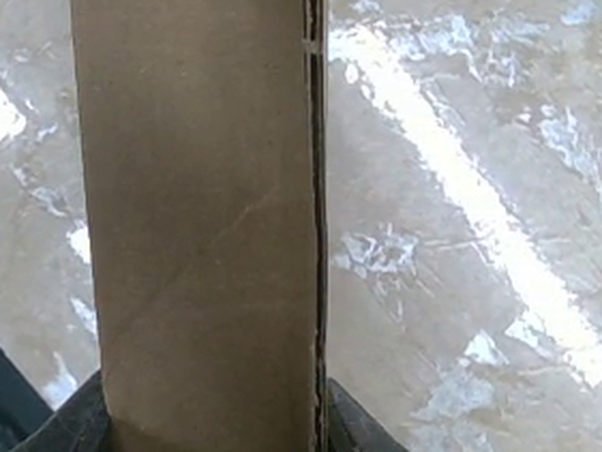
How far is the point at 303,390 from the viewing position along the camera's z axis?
4.55 inches

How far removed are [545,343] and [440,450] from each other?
48 millimetres

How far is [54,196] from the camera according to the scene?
0.862 feet

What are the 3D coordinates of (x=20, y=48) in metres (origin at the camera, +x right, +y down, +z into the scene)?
(-0.087, -0.055, 0.259)

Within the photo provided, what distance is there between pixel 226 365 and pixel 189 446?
13 mm

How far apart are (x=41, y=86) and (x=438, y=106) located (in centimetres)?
12.2

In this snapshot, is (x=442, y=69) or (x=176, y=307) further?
(x=442, y=69)

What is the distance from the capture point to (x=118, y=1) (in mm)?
107

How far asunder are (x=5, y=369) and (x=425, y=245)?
0.471 ft

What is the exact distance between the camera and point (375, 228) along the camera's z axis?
26.8 centimetres

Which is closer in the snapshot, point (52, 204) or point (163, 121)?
point (163, 121)

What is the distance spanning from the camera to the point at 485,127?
0.874ft

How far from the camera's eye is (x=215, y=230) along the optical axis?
112 mm

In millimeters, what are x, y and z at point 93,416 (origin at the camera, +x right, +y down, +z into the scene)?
(-29, 26, 113)

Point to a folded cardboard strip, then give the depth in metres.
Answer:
(202, 187), 0.111 metres

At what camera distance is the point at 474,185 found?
26.8 centimetres

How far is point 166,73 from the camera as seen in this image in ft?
0.356
